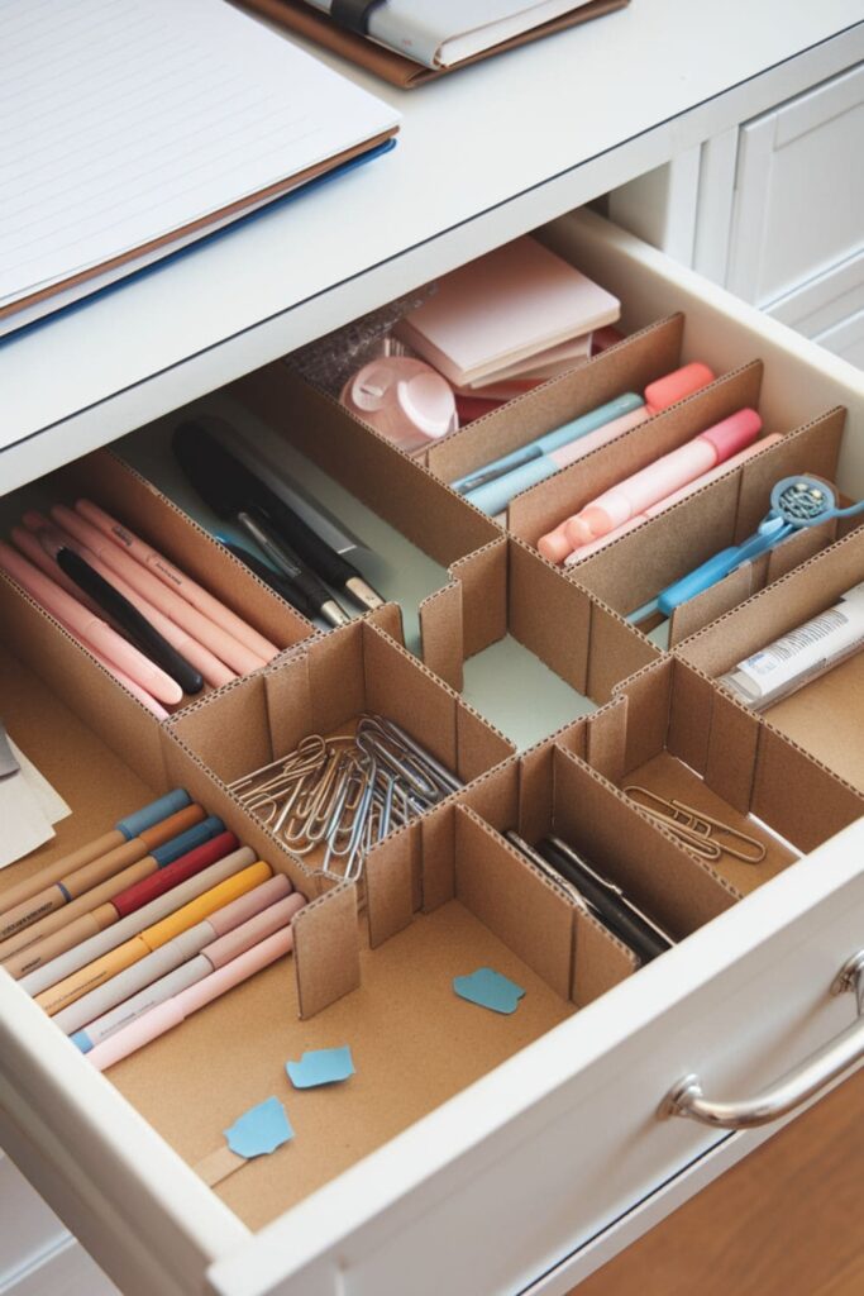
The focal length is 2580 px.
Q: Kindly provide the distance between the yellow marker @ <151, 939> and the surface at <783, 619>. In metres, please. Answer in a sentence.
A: In the real scene, the yellow marker @ <151, 939> and the surface at <783, 619> are separated by 0.35m, point to point.
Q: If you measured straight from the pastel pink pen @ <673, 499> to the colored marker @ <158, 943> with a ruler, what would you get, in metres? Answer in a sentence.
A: The 3D distance between the pastel pink pen @ <673, 499> and the colored marker @ <158, 943> comes to 0.36m.
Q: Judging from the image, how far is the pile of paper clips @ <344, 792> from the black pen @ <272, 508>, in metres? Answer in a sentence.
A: distance from the pile of paper clips @ <344, 792> to the black pen @ <272, 508> is roughly 0.18m
